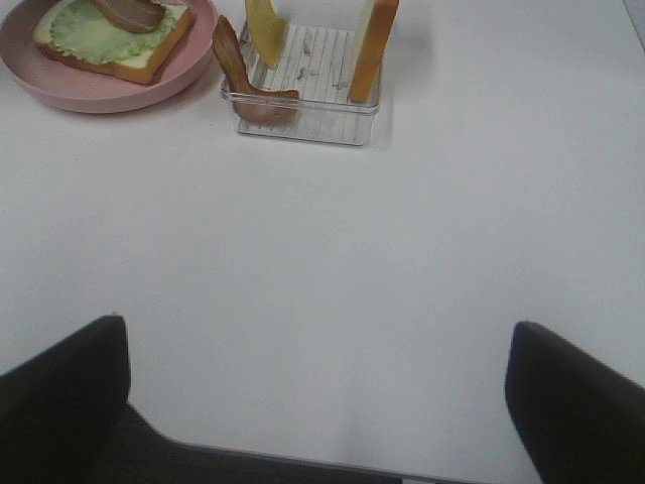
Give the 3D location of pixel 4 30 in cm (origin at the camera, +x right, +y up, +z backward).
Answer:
(-29.8, 18.1, -47.5)

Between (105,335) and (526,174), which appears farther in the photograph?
(526,174)

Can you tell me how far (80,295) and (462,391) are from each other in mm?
269

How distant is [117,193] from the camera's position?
1.344 ft

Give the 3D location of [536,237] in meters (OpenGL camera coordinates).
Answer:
(0.167, -0.011, -0.396)

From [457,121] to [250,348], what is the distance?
0.280m

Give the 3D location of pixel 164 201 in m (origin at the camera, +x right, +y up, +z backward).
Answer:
(-0.127, 0.018, -0.406)

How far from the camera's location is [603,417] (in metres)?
0.087

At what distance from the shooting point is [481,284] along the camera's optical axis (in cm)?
37.1

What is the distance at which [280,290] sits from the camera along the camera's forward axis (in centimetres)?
36.4

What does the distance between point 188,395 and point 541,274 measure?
10.37 inches

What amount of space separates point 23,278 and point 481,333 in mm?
326

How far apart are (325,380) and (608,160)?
1.034 ft

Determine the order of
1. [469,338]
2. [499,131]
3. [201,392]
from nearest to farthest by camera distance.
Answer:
[201,392] < [469,338] < [499,131]

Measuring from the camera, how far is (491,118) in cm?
47.2

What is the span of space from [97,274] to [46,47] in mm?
249

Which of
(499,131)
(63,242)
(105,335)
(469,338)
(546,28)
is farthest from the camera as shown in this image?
(546,28)

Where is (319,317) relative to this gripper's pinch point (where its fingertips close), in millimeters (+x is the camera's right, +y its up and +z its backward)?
(-2, -34, -233)

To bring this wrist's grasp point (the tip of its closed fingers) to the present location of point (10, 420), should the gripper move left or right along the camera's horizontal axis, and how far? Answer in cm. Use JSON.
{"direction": "left", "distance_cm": 4.6}

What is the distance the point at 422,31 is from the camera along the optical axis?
1.788 ft

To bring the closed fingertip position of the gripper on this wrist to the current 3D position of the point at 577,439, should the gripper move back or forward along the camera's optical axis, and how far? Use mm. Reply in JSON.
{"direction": "back", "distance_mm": 26}

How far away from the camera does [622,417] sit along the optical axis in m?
0.082

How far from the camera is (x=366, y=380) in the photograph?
329mm

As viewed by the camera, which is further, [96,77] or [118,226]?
[96,77]

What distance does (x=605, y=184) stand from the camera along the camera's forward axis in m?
0.429

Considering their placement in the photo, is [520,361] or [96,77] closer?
[520,361]

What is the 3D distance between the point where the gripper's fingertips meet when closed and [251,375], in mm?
224
